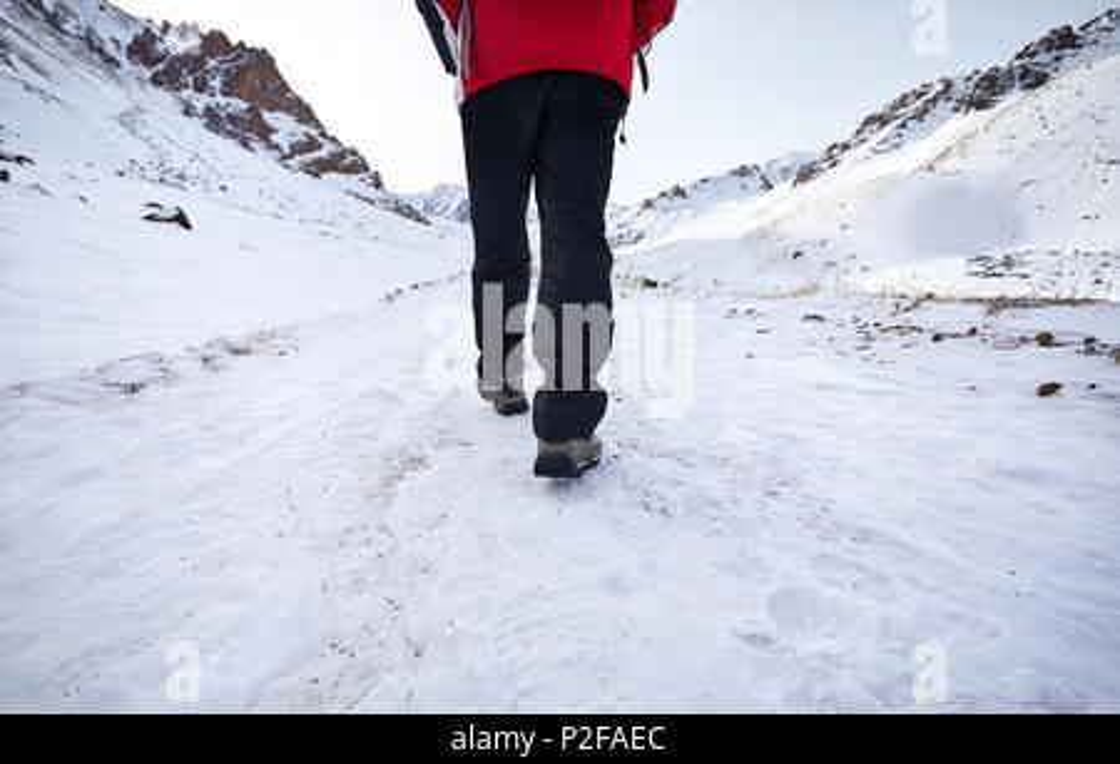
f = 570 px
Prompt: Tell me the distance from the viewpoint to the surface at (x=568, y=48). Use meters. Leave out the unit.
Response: 1.189

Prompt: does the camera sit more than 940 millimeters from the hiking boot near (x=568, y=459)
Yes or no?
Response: yes

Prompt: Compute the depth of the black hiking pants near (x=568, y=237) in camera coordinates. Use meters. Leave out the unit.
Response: 1.269

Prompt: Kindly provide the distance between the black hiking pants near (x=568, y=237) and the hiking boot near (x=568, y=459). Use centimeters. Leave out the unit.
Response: 48.7

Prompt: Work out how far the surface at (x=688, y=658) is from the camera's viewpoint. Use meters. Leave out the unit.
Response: 0.851

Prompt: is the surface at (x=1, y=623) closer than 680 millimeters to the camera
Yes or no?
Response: no

